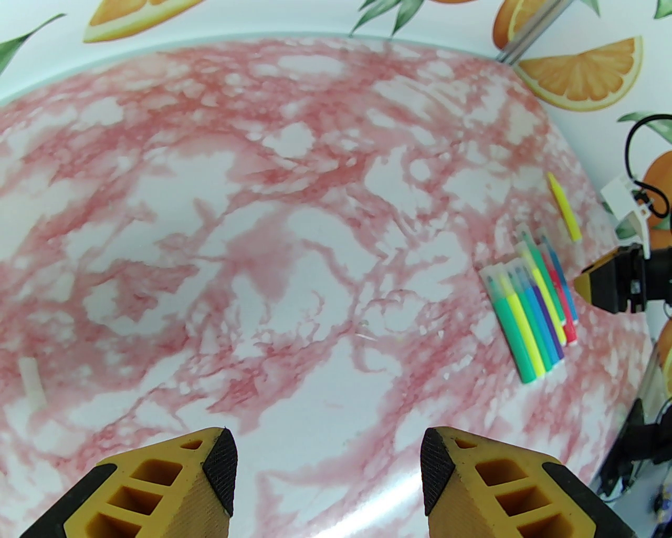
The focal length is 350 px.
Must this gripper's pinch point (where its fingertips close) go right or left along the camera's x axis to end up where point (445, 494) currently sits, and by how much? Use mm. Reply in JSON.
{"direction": "right", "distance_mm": 33}

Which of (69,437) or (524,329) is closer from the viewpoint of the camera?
(69,437)

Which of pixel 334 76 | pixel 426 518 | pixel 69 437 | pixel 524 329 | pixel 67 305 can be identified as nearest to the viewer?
pixel 69 437

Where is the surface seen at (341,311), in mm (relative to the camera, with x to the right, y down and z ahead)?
(11, 30, 268)

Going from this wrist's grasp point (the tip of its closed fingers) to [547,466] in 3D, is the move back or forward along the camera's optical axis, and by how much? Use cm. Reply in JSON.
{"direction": "back", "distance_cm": 3.3}

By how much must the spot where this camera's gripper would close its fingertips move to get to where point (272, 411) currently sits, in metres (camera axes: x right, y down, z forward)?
(-0.031, 0.048, 0.134)

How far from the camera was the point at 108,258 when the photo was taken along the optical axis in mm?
220

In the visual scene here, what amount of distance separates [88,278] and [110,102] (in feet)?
0.584

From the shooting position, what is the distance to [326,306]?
10.45 inches

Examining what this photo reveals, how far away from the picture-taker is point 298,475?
0.214 metres

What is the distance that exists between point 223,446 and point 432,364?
229mm

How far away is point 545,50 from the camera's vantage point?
1.750ft

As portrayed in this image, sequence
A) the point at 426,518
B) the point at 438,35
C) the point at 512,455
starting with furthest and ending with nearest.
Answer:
1. the point at 438,35
2. the point at 426,518
3. the point at 512,455

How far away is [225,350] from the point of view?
22.9cm

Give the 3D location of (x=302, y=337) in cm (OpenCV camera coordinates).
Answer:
(-1.7, 4.7, 25.1)

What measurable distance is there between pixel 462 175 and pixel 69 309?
0.404 meters

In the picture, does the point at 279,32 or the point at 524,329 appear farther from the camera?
the point at 279,32

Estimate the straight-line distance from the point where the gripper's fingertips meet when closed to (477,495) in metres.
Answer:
0.051

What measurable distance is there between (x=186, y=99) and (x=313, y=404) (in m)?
0.289

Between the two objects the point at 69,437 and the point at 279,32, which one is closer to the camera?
the point at 69,437

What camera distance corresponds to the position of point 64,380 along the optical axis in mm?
180

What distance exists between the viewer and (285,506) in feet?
0.667

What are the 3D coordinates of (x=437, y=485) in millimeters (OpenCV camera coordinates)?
(28, 54, 74)

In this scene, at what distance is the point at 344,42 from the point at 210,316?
0.387 metres

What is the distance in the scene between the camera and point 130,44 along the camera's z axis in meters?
0.295

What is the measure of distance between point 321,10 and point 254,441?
498mm

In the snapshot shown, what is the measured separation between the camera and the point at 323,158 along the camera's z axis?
0.313 m
